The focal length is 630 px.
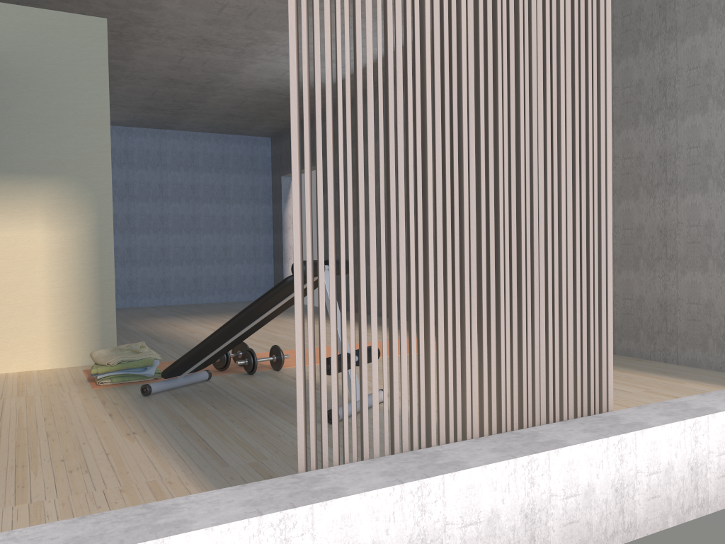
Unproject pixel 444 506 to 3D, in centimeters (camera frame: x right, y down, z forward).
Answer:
(19, 55, 146)

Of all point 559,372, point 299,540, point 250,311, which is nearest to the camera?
point 299,540

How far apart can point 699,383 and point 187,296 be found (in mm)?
8044

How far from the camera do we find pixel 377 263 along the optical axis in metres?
7.62

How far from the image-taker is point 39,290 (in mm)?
4389

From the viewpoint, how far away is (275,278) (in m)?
10.7

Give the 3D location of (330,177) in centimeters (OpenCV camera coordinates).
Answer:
(-8, -23, 154)

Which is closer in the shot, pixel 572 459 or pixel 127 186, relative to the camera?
pixel 572 459

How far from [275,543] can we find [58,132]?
403cm

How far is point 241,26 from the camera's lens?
5468 millimetres

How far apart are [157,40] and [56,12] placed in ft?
4.66

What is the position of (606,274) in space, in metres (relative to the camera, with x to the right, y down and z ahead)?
(0.79, 0.01, 2.03)

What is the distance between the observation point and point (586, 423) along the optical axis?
6.11 feet

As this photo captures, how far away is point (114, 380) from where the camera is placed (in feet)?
12.6

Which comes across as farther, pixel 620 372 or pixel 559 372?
pixel 620 372

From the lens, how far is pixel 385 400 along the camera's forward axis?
1626 millimetres

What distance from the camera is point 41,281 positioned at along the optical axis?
439cm

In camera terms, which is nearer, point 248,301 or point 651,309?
point 651,309

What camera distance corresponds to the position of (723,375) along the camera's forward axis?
3808mm

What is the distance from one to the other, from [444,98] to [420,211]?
0.32 m

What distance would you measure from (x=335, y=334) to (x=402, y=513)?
0.44 m

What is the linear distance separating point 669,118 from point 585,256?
9.00 ft

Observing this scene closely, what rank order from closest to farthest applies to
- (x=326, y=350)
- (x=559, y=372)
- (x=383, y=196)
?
(x=383, y=196) < (x=559, y=372) < (x=326, y=350)
